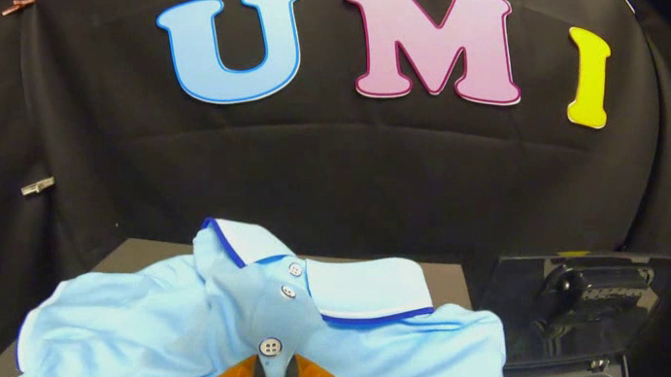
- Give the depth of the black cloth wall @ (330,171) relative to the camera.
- 73.7 cm
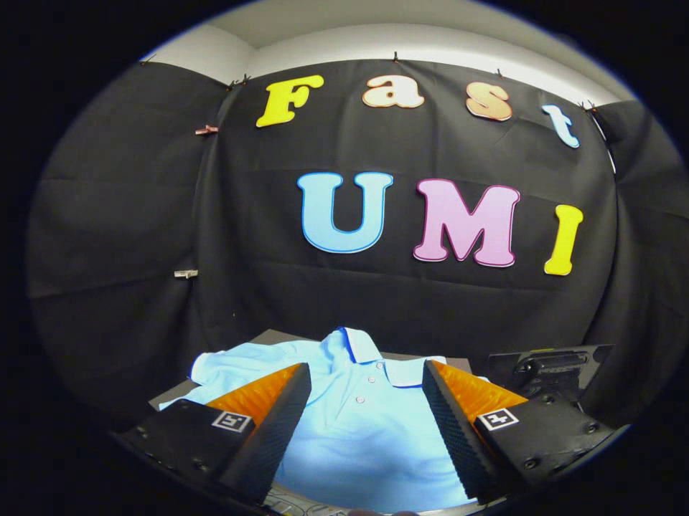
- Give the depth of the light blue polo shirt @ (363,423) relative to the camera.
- 16.2 cm
